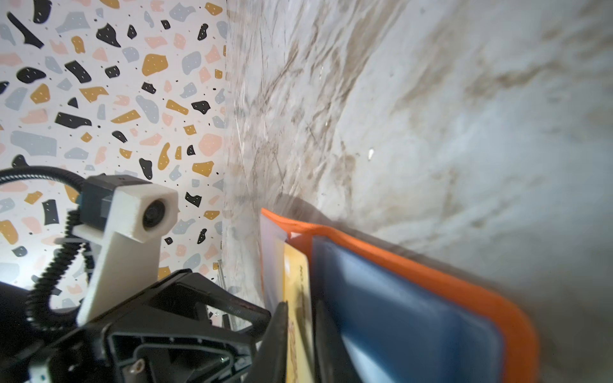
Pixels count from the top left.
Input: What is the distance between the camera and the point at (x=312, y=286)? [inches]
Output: 4.2 in
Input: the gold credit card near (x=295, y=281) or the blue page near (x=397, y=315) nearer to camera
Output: the blue page
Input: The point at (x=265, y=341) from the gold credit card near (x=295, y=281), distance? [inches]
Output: 1.2 in
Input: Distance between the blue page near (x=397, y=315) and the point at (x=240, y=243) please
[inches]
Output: 11.4 in
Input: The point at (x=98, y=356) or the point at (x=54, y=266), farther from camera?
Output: the point at (x=54, y=266)
